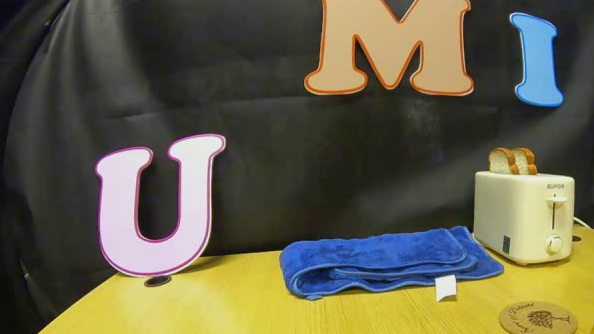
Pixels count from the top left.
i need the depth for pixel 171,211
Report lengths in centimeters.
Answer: 68.1 centimeters, roughly.
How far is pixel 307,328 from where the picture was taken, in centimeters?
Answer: That's 31.8 centimeters.
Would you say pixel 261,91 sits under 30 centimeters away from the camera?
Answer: No
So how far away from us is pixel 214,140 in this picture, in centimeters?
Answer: Roughly 67.4 centimeters.
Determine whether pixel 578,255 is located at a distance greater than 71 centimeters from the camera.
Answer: No
